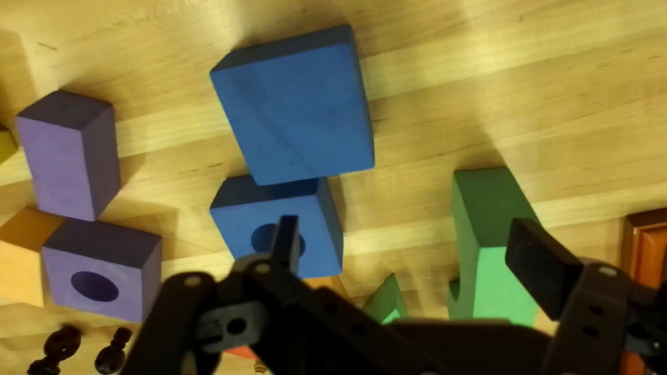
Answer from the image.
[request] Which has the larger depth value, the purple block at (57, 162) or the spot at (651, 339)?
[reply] That would be the purple block at (57, 162).
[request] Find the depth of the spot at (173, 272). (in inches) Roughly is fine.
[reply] It's about 14 in away.
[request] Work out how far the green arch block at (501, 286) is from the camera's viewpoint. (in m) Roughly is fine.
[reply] 0.21 m from the camera.
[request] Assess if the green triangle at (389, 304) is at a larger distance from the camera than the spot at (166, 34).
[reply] yep
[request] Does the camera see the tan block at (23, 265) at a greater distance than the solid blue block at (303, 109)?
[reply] yep
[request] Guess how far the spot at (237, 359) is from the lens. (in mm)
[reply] It's roughly 429 mm from the lens.
